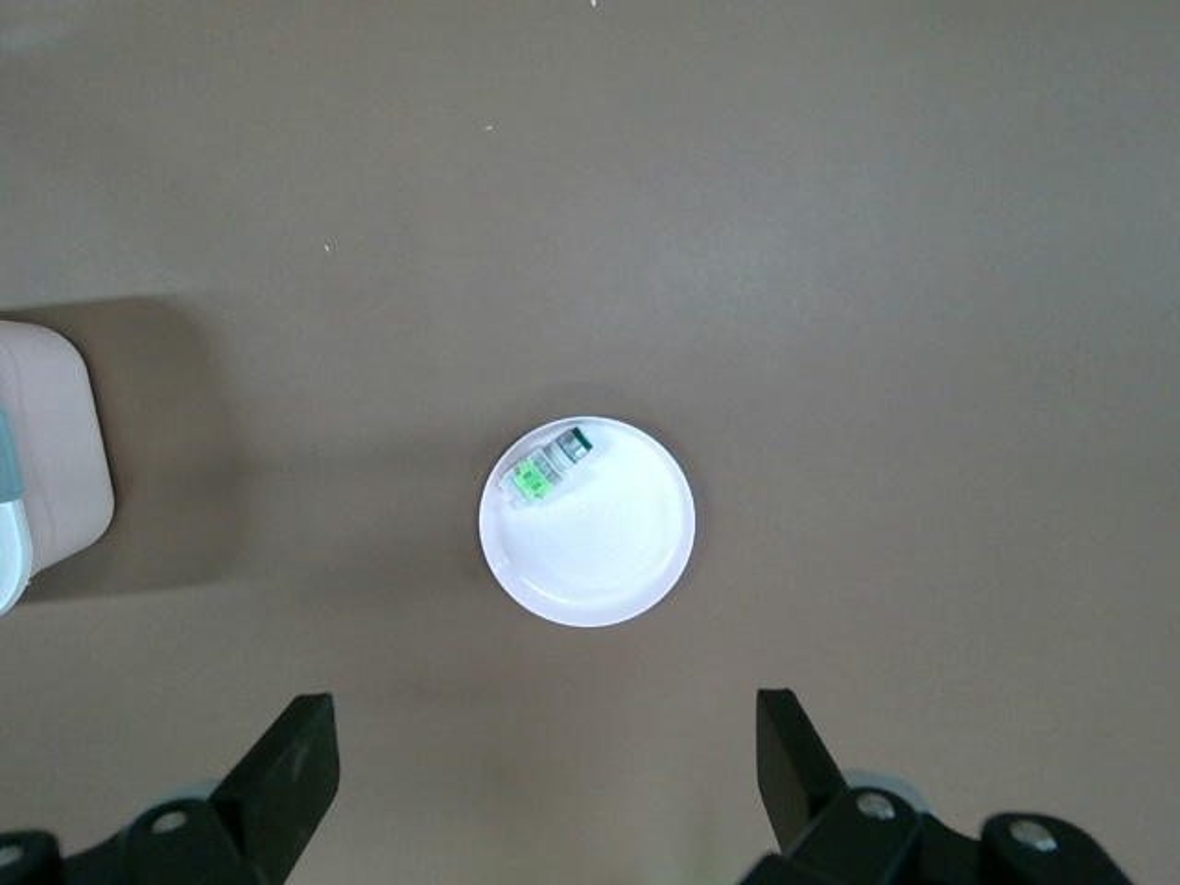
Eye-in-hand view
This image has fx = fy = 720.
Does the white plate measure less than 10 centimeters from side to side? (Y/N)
N

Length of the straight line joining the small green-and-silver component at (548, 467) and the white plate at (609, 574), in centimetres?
It comes to 11.5 centimeters.

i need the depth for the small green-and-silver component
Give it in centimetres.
The camera is 59.4 centimeters from the small green-and-silver component.

